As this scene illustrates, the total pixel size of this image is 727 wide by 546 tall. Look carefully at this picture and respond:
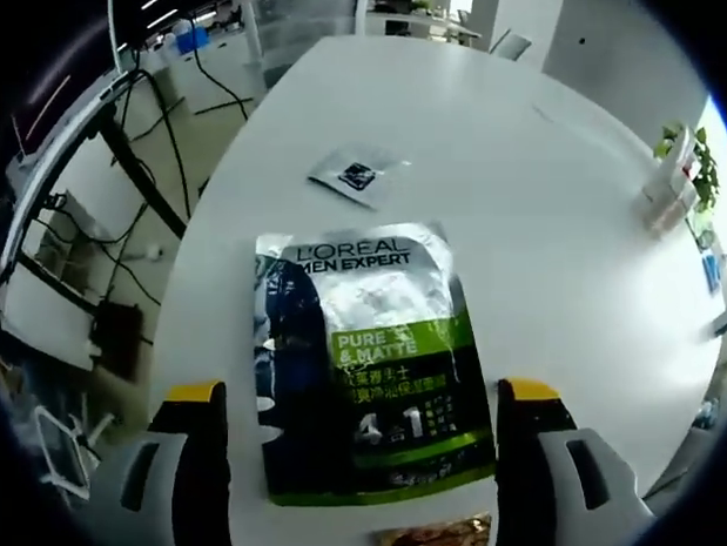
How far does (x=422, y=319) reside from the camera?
12.8 centimetres

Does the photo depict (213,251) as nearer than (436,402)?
No

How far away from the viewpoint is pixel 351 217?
6.44 inches

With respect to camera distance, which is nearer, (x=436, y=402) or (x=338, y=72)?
(x=436, y=402)

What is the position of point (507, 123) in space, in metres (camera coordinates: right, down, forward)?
(0.190, -0.196, 0.244)

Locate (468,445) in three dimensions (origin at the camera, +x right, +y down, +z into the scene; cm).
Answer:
(5.2, 8.6, 9.4)

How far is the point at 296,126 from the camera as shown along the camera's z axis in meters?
0.22

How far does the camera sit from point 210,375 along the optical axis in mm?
116

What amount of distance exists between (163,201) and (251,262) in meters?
0.48

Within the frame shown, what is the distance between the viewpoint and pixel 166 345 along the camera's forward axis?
122 mm

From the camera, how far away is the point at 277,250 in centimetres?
14.9

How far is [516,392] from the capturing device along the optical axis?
0.08 m

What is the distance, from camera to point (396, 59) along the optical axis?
14.18 inches

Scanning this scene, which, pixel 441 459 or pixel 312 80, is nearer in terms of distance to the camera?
pixel 441 459

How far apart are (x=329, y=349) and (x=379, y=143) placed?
7.05 inches

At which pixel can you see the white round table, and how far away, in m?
(547, 224), 0.166 m

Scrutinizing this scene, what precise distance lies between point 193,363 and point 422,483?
0.14 meters

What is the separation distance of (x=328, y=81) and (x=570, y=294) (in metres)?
0.39
